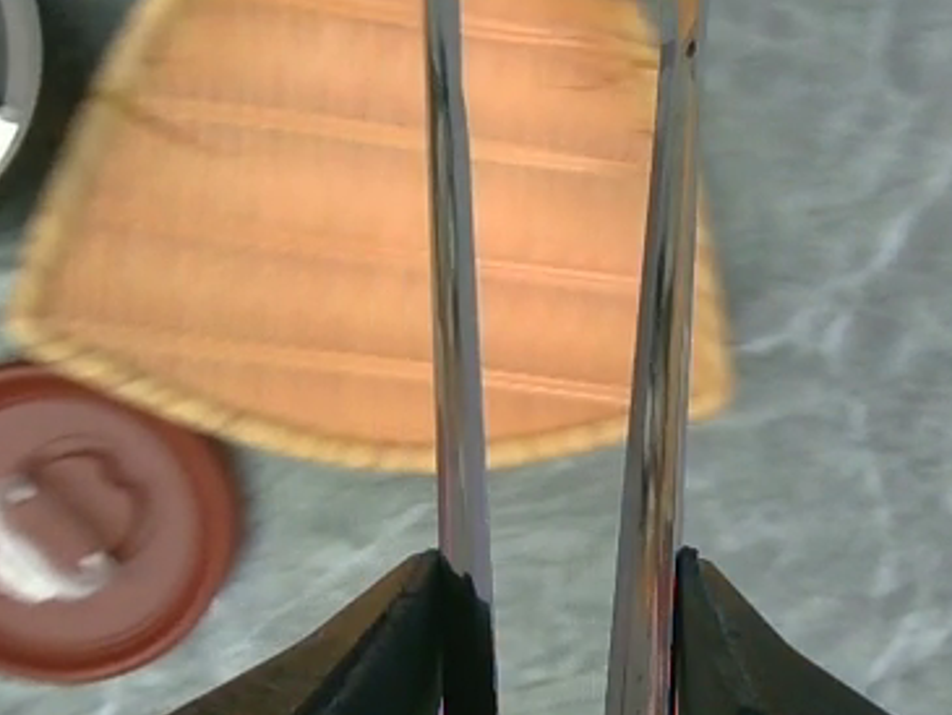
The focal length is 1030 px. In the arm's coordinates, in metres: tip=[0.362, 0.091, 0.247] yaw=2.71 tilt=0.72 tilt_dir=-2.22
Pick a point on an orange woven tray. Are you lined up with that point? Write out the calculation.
Orange woven tray: at (290, 223)
Spot straight below the gripper: (468, 388)
Error right in the picture ≈ -0.060 m
Error up in the picture ≈ 0.059 m
Picture right, in the arm's axes = (cos(yaw), sin(yaw)) = (cos(2.71), sin(2.71)) = (-0.908, 0.418)
Picture up, in the arm's axes = (-sin(yaw), cos(yaw)) = (-0.418, -0.908)
Move = error right × picture right + error up × picture up = -0.060 × (-0.908, 0.418) + 0.059 × (-0.418, -0.908) = (0.030, -0.079) m
New position = tip + move = (0.362, 0.091) + (0.030, -0.079) = (0.392, 0.012) m
Length of the move = √(0.030² + (-0.079)²) = 0.085 m
Lined up (within 0.02 m)? 0.085 ≥ 0.02, so no
